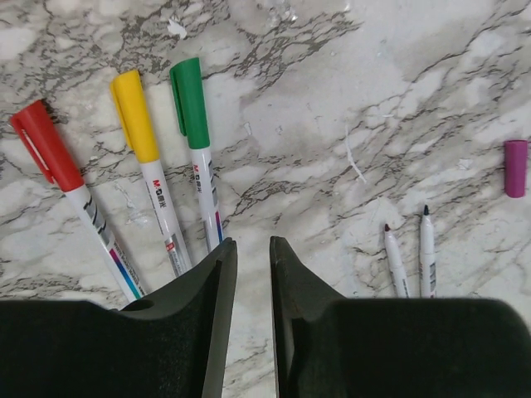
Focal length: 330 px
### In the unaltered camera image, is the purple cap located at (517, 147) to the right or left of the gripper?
right

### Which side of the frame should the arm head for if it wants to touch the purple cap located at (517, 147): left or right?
right

